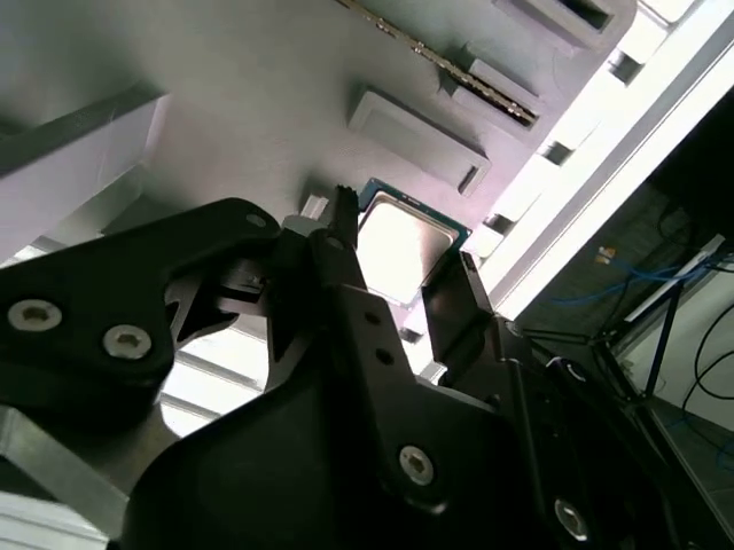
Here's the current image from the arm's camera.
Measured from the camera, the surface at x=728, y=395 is one thousand two hundred ninety-one millimetres away.
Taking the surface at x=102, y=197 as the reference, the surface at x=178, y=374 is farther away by sixty-seven millimetres.
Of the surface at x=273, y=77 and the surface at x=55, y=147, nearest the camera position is the surface at x=55, y=147.
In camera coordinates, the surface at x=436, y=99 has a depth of one hundred seventy-nine millimetres.
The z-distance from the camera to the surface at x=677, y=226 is one thousand one hundred forty-two millimetres.
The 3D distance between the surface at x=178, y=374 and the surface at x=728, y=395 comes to one thousand five hundred seventy millimetres.
